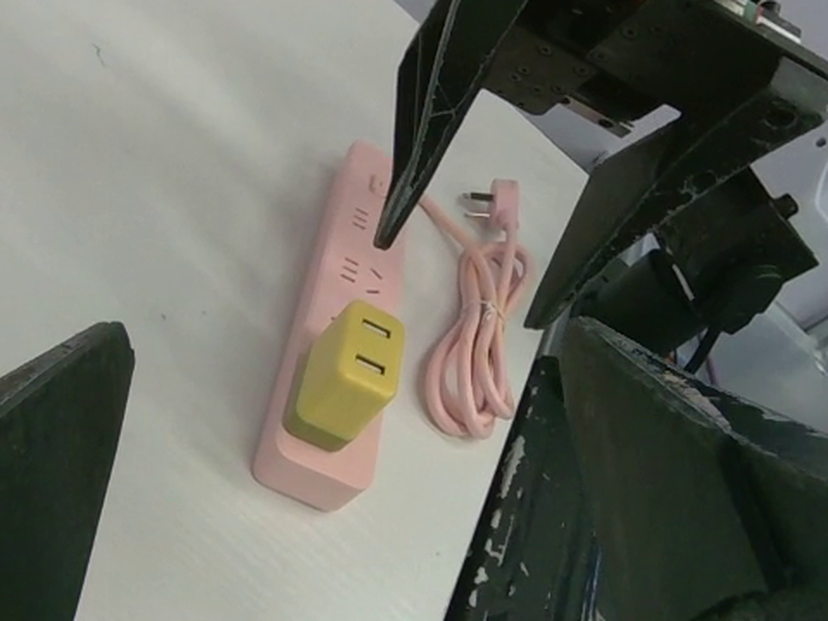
Along where the gripper points, the separation between its tips and the pink power strip @ (356, 273) is 14.2 cm.
The fingertips would come level with the yellow plug @ (345, 387) after a forward move of 4.7 cm.
Compared with the fingertips, the pink power strip @ (356, 273) sits off to the side by 0.3 cm to the right.
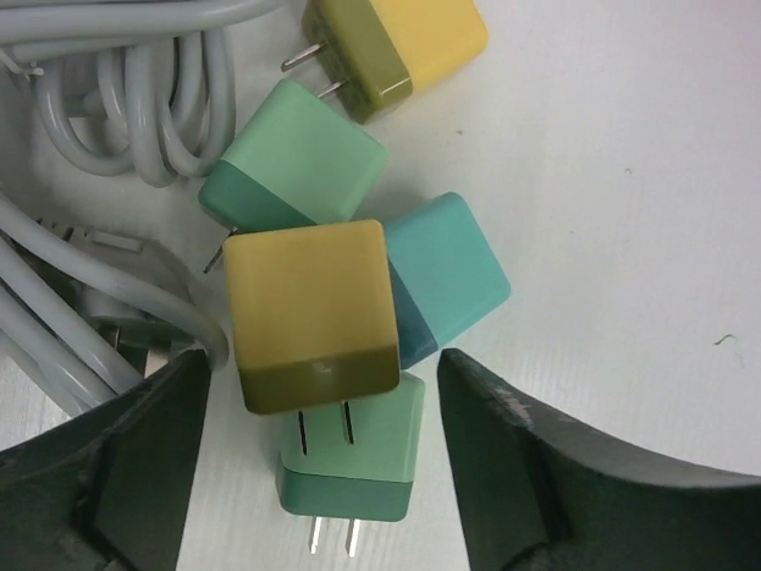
Along where the gripper points, the separation between its tips and the yellow plug @ (391, 45) is 7.3 cm.
Compared with the fingertips, the green plug @ (352, 439) sits off to the side by 0.9 cm to the right.
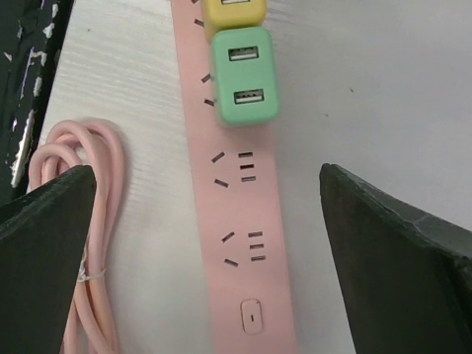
Along where the gripper points, the separation between its tips and the green plug @ (241, 45) is 5.5 cm.
Compared with the fingertips, the green plug @ (241, 45) sits off to the side by 1.5 cm to the right.
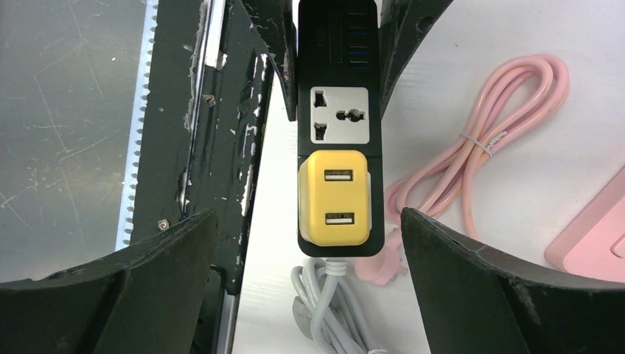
Along where the gripper points, the separation between its tips and the black adapter @ (339, 129) is 5.5 cm.
Compared with the fingertips, the black adapter @ (339, 129) sits off to the side by 1.8 cm to the right.
